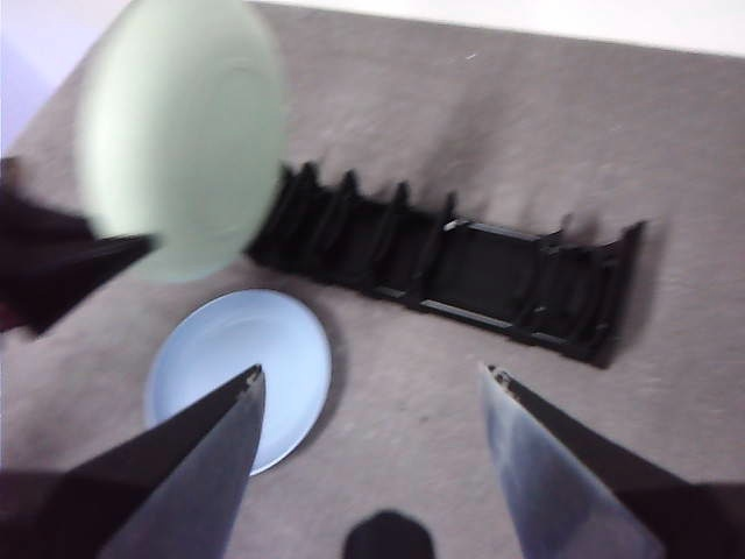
fingertips to the held green plate near 179,134: 11 in
